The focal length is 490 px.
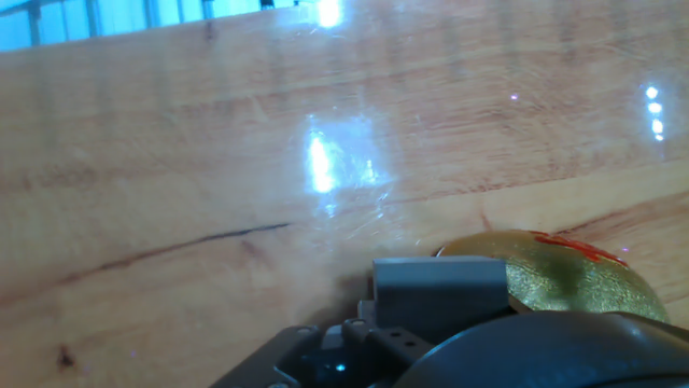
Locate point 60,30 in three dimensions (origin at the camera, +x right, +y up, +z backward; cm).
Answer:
(-22.5, 12.8, -37.8)

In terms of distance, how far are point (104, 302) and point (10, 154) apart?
5.30 inches

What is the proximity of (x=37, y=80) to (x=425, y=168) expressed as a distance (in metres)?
0.308

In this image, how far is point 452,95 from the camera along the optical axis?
38.1 centimetres

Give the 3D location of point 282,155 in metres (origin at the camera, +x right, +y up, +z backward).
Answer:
(-0.053, 0.031, -0.377)

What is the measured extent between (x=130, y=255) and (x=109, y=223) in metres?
0.030

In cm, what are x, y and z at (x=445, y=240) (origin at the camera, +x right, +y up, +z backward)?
(7.3, -3.5, -37.6)

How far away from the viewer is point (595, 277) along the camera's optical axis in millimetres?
269

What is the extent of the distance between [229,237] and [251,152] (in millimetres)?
67

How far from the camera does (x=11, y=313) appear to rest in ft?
1.209

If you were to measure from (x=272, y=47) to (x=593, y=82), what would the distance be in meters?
0.253

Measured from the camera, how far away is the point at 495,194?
378 millimetres

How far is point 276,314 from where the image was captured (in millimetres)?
372

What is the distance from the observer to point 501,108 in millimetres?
382

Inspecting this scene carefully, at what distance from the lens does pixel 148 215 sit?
0.373 metres

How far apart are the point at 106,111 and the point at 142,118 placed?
1.11 inches

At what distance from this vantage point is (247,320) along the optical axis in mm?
371

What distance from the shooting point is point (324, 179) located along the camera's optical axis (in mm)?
377
